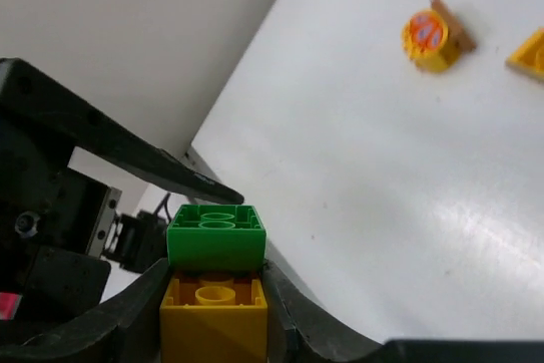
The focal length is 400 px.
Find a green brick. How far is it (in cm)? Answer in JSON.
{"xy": [210, 238], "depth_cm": 12.7}
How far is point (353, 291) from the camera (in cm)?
40.2
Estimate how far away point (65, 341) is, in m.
0.073
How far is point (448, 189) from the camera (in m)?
0.358
